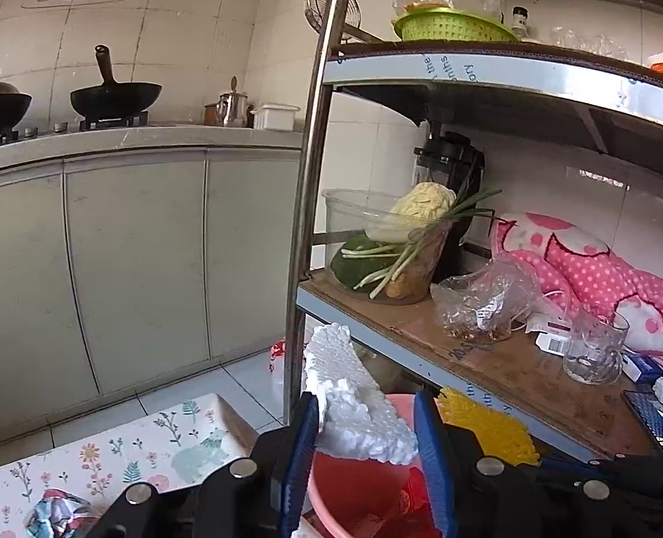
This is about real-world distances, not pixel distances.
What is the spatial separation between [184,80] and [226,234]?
78.6 cm

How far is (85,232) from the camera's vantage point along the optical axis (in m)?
0.724

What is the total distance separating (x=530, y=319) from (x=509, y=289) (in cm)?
13.0

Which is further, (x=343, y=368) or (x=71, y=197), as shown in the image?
(x=71, y=197)

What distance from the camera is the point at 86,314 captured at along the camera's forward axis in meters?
0.774

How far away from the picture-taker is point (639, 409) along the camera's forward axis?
30.0 centimetres

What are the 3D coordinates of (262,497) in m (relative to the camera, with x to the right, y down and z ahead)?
(-0.018, 0.052, 0.070)

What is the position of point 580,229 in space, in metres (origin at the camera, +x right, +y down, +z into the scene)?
(0.471, -0.090, 0.561)

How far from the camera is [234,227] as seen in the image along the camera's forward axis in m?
1.028

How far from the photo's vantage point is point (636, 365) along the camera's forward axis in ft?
1.236

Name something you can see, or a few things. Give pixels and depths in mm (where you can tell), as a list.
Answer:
- pink bucket (370,504): 398 mm
- crumpled wrapper (54,524)

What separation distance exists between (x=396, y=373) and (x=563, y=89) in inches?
22.24

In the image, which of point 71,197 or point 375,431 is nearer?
point 375,431

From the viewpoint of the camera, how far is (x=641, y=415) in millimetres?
291

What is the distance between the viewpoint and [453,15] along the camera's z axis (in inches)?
15.30

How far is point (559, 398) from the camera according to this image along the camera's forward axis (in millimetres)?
341

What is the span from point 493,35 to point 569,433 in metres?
0.533

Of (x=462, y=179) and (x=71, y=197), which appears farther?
(x=71, y=197)
